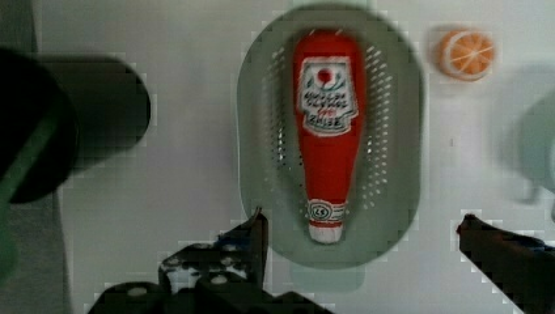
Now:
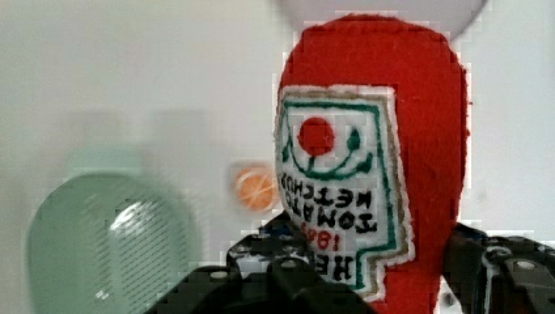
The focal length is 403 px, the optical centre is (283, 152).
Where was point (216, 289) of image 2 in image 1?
on the gripper
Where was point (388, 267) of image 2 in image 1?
moved
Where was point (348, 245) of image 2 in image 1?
moved
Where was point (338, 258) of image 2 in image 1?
moved
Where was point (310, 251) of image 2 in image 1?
on the gripper
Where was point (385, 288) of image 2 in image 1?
moved
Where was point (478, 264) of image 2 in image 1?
on the gripper
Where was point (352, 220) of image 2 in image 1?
moved
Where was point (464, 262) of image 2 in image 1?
on the gripper
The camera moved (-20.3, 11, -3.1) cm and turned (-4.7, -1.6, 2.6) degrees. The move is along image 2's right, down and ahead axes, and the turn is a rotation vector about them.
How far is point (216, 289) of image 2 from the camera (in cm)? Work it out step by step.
Match in image 1: it moves with the camera, so can't triangulate
Depth by eye ~ 9.6 cm
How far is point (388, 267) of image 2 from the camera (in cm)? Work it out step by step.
Match in image 1: it moved, so can't triangulate
Depth by eye ~ 13.0 cm
